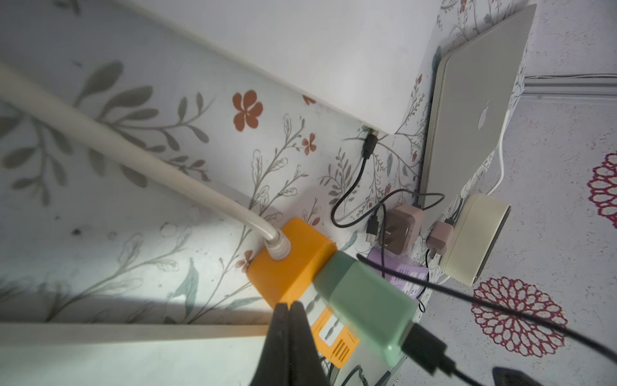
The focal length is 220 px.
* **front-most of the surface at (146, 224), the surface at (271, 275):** the surface at (146, 224)
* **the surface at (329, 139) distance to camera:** 12.9 centimetres
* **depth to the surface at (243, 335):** 12.9 centimetres
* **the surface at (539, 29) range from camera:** 41.4 centimetres
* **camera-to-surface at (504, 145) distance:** 59.5 centimetres
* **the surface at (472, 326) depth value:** 59.2 centimetres
